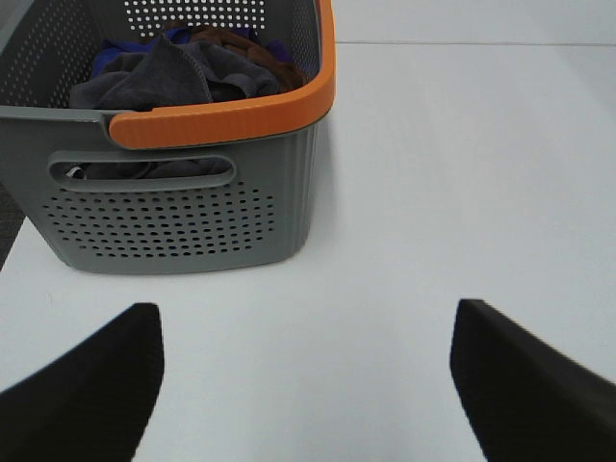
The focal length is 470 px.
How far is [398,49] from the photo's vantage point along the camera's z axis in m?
0.70

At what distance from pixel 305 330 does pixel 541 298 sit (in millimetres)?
212

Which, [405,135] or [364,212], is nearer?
[364,212]

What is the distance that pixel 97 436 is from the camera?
3.41 inches

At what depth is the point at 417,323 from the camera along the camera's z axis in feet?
1.33

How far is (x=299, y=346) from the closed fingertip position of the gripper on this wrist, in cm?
28.0

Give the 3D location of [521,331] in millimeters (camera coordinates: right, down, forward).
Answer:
(45, 26, 101)

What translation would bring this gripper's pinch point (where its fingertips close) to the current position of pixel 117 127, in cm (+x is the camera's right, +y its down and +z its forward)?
(-11.0, -8.0, 15.9)

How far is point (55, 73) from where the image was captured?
476 mm

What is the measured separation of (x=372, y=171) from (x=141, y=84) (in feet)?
0.83

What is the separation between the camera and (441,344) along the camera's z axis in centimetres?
39.3

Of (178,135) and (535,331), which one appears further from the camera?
(535,331)

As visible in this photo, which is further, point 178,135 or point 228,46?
point 228,46

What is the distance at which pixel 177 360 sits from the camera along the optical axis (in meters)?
0.38

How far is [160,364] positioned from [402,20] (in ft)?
2.44

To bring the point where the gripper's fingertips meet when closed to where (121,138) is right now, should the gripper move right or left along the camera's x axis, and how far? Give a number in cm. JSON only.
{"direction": "left", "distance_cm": 11.0}

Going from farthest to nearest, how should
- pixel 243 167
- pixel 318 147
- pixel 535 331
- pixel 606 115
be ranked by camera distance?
pixel 606 115, pixel 318 147, pixel 535 331, pixel 243 167

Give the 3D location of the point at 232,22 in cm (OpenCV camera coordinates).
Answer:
(-9.4, -24.0, 61.2)

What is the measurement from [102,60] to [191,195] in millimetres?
267

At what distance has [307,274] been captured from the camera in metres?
0.43

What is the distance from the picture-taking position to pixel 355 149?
55.1 centimetres

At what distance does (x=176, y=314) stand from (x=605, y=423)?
0.38 meters

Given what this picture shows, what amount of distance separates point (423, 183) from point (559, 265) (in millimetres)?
153

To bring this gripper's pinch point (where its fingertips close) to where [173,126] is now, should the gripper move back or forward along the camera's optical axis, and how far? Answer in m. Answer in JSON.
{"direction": "forward", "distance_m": 0.162}

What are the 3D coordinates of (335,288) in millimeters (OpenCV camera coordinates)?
(26, 70, 427)

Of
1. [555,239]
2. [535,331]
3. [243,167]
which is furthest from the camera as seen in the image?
[555,239]

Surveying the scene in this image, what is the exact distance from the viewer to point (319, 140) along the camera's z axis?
1.838ft
